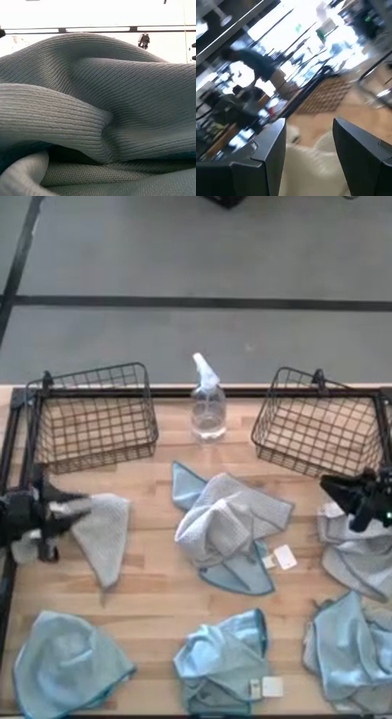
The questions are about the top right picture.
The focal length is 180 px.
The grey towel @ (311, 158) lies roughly 21 centimeters from the fingertips.
